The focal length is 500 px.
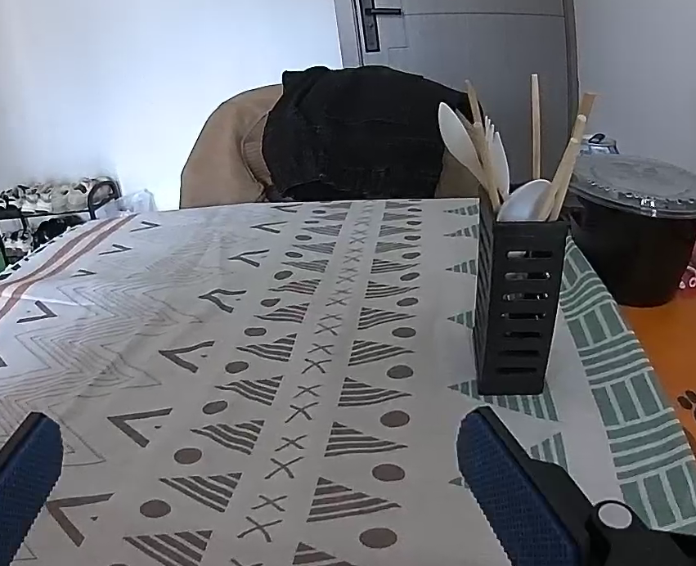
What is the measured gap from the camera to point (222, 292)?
47.0 centimetres

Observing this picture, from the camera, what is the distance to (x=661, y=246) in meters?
0.375

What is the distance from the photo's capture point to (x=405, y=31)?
5.389ft

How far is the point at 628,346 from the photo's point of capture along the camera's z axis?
334 millimetres

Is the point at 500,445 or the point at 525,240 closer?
the point at 500,445

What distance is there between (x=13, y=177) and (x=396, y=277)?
2336 millimetres

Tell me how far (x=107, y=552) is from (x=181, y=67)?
190.4cm

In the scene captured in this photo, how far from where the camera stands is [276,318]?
0.427 meters

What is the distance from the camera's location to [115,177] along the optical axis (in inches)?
79.02

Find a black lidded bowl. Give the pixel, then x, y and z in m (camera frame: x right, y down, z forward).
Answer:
(643, 232), at (0.253, -0.039, 0.373)

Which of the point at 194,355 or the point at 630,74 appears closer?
the point at 194,355

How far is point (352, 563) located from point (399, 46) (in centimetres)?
176.2

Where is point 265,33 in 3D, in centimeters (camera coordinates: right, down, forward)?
(-27.7, -92.4, 168.2)

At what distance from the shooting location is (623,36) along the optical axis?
46.82 inches

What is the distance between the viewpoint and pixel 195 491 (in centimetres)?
26.4

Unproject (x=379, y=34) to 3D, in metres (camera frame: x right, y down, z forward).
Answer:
(0.143, -0.882, 1.653)

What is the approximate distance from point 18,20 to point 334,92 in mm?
1893

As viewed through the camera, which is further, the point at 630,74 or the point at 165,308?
the point at 630,74
